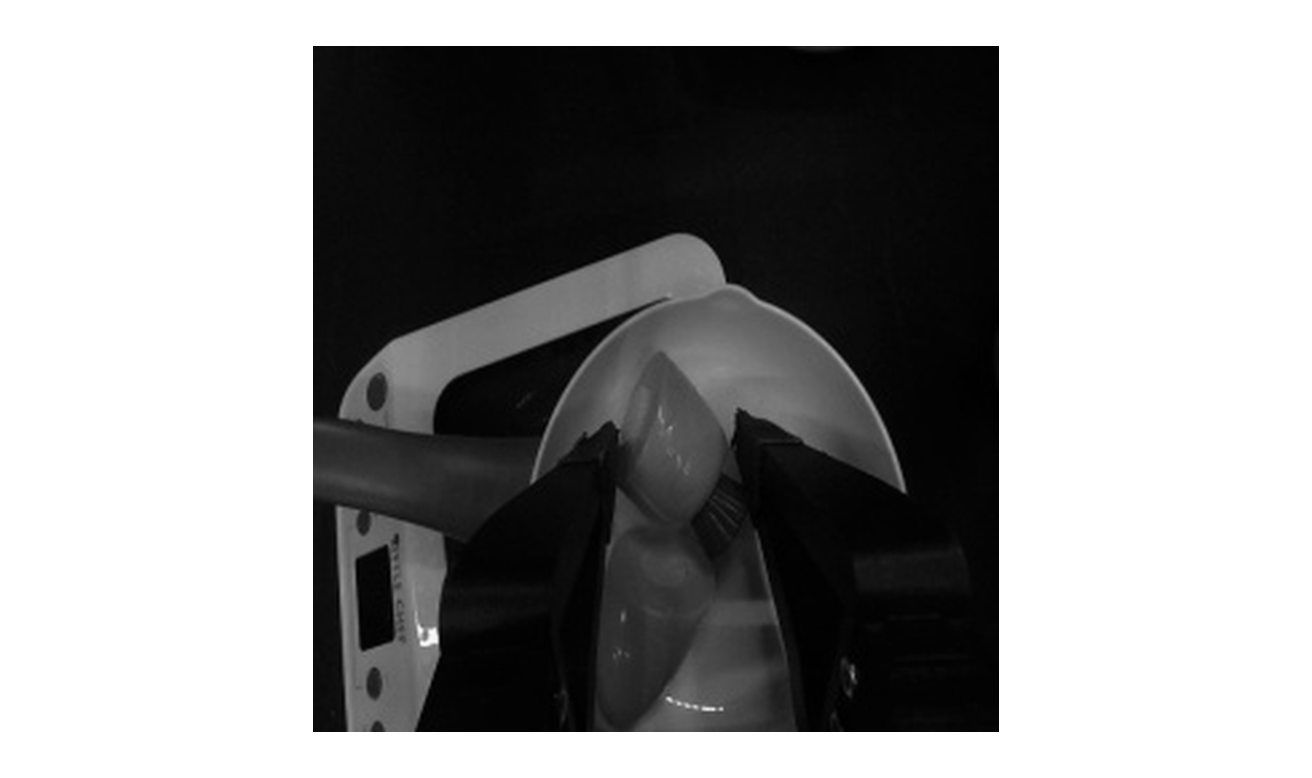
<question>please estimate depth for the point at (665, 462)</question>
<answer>Roughly 4.9 inches.</answer>
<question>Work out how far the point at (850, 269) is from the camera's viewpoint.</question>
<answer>Roughly 7.8 inches.</answer>
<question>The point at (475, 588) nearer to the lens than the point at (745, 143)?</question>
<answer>Yes.</answer>
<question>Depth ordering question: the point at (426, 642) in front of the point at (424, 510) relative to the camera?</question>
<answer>No.</answer>
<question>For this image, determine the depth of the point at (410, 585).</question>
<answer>Roughly 6.4 inches.</answer>
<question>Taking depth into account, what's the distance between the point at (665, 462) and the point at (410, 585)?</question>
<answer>Roughly 4.4 inches.</answer>
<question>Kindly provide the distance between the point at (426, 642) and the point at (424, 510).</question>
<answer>Roughly 2.0 inches.</answer>
